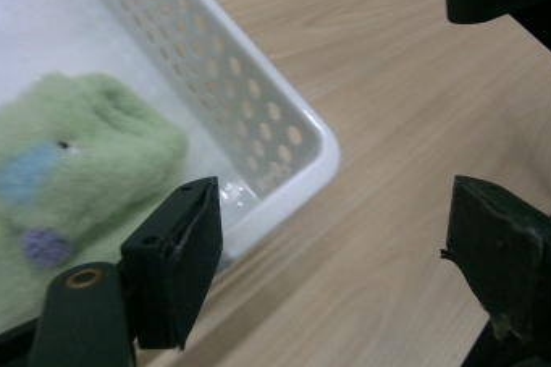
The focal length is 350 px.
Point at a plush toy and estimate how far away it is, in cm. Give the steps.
Position in the image: (73, 152)
Opposite edges: (10, 101), (95, 226)
Apparent size = sqrt((95 - 10)**2 + (226 - 101)**2) = 151 px
True size ~ 6.1 cm
Depth = focal length * true size / apparent size = 350 * 6.1 / 151 = 14.1 cm
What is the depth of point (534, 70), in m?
0.374
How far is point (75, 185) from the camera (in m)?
0.135
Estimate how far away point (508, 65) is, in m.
0.364
